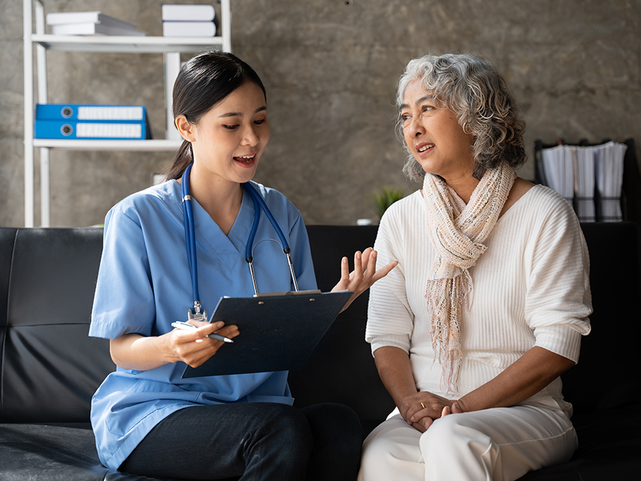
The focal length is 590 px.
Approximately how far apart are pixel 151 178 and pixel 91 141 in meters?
0.53

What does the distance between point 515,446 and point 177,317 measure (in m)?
0.82

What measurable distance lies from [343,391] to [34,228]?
3.86 feet

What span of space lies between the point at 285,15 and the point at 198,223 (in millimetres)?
2090

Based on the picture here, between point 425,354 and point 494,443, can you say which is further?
point 425,354

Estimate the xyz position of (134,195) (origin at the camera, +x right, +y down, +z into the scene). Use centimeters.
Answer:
(-47, -11, 147)

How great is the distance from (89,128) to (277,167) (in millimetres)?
993

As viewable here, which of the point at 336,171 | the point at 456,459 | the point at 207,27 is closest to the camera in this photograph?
the point at 456,459

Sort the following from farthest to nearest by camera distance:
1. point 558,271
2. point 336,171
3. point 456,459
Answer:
point 336,171, point 558,271, point 456,459

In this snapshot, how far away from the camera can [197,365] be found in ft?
3.87

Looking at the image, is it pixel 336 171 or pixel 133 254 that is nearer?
pixel 133 254

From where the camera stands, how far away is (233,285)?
4.79 feet

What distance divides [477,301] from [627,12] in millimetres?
2565

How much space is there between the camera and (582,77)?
3.23m

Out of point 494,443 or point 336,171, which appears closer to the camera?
point 494,443

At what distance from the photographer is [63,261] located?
6.46ft

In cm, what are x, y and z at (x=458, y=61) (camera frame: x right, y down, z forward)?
(38, -49, 160)

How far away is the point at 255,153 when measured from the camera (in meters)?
1.47

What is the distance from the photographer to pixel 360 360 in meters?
1.92

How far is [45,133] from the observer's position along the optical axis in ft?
8.88

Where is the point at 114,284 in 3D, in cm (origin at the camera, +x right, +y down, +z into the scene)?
(-47, 10, 135)

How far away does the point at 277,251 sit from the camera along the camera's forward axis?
1.56 meters

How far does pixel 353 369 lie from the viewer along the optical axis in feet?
6.28
